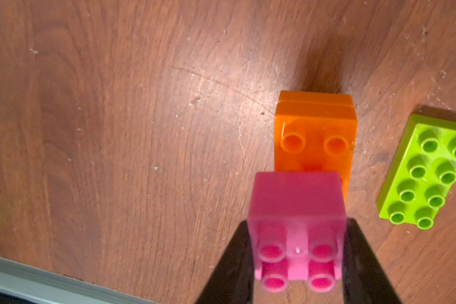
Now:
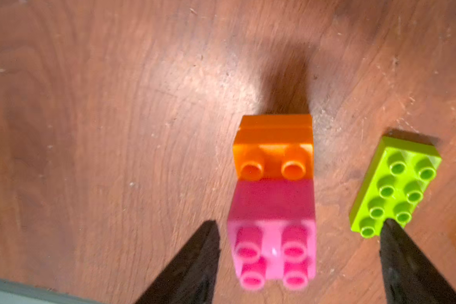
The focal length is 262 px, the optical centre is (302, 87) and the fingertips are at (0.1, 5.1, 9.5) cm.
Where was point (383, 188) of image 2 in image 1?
[413, 169]
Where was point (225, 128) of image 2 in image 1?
[248, 108]
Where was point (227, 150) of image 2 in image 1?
[251, 131]
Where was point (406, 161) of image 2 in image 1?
[439, 138]
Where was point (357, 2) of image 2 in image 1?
out of view
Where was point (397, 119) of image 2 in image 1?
[428, 95]
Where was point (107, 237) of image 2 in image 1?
[132, 224]
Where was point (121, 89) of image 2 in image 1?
[147, 68]
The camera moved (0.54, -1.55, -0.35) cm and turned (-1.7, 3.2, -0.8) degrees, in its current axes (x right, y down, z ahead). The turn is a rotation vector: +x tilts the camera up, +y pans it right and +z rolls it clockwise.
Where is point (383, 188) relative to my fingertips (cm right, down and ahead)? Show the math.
Same point in image 1: (413, 169)
Lens distortion: small
With the camera's turn undone = (413, 169) rotated by (1.7, -3.2, 0.8) degrees = (394, 160)
Parallax in y = 160 − 188 = -28 px
Pixels from centre = 160 − 87 = 73 px
Depth = (focal length × move down − pixels from centre × move ahead) ÷ parallax = (262 × (-1.55) − 73 × (-0.35)) ÷ (-28) = (-406.1 − (-25.55)) ÷ (-28) = -380.55 ÷ (-28) = 13.6 cm
Right of the camera ≈ 4.2 cm
Down from the camera ≈ 4.9 cm
From the fingertips = (right, down, depth) − fingertips = (4.2, 4.9, 13.6) − (0.1, 5.1, 9.5) = (4.1, -0.2, 4.1) cm
Would the fingertips close on that exact spot? no
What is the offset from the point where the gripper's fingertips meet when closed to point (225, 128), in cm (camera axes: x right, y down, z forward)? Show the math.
Same point in image 1: (248, 108)
Lens distortion: small
With the camera's turn undone = (248, 108) rotated by (1.7, -3.2, 0.8) degrees = (232, 100)
Parallax in y = 100 − 128 = -28 px
Pixels from centre = 100 − 87 = 13 px
Depth = (focal length × move down − pixels from centre × move ahead) ÷ parallax = (262 × (-1.55) − 13 × (-0.35)) ÷ (-28) = (-406.1 − (-4.55)) ÷ (-28) = -401.55 ÷ (-28) = 14.3 cm
Right of the camera = (x − centre x) × depth ÷ focal length = (225 − 302) × 14.3 ÷ 262 = -4.2 cm
Down from the camera = (y − centre y) × depth ÷ focal length = (128 − 87) × 14.3 ÷ 262 = 2.2 cm
From the fingertips = (right, down, depth) − fingertips = (-4.2, 2.2, 14.3) − (0.1, 5.1, 9.5) = (-4.3, -2.9, 4.8) cm
Would the fingertips close on that exact spot? no
